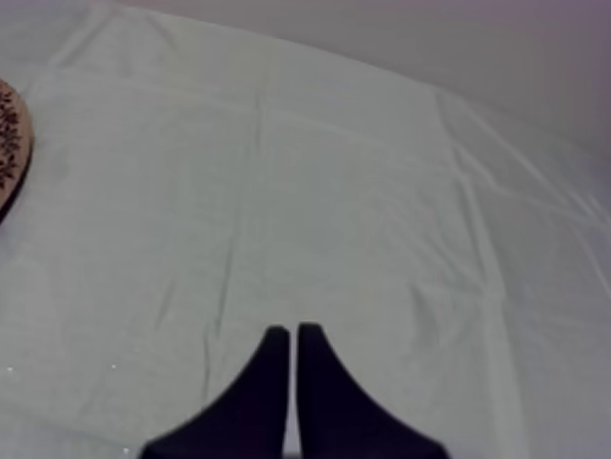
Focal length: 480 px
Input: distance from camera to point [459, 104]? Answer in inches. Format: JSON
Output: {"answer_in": 23.7}
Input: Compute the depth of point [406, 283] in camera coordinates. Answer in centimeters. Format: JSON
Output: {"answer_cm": 35.7}
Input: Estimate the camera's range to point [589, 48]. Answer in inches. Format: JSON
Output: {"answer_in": 21.4}
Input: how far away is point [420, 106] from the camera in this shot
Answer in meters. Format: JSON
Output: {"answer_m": 0.568}
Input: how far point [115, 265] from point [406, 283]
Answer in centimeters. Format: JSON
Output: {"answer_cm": 21.4}
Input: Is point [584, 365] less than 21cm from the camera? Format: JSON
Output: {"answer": false}
